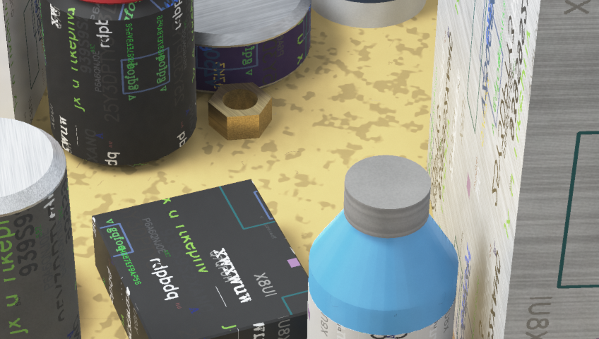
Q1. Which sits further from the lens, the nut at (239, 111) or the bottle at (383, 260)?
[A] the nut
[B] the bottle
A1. A

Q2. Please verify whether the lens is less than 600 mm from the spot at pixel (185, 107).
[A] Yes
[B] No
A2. B

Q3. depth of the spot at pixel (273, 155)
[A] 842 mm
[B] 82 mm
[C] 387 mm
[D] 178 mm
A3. A

